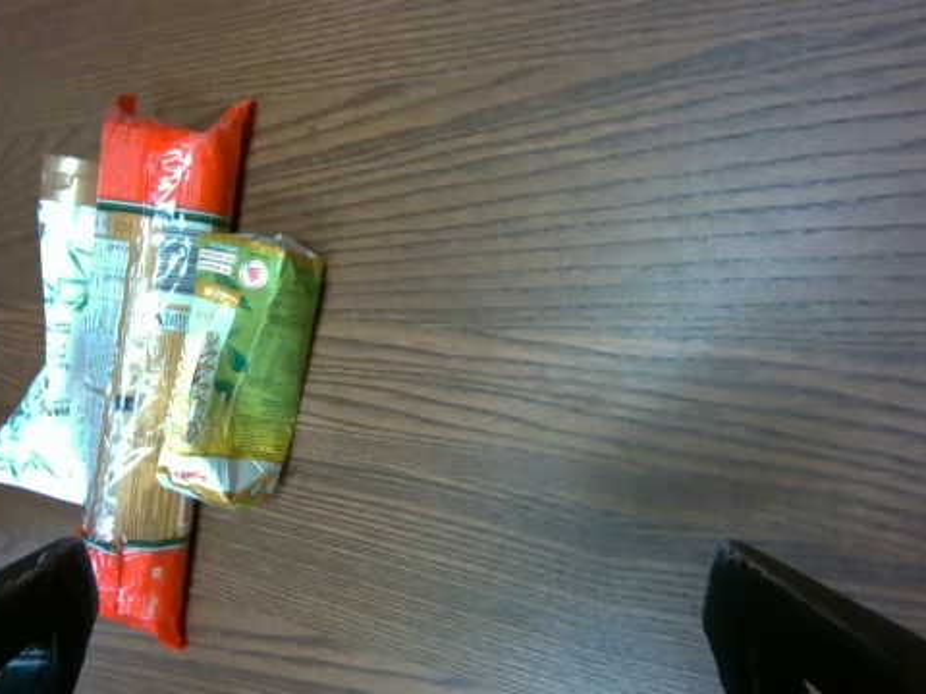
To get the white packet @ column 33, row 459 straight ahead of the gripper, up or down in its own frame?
It's down in the gripper's frame.
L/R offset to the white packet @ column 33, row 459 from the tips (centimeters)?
Should be 22.9 centimeters to the left.
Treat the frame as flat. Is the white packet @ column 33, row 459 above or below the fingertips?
The white packet @ column 33, row 459 appears above the fingertips in the frame.
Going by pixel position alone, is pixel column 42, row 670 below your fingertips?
Yes.
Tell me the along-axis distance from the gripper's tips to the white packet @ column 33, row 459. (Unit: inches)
About 9.8 inches.
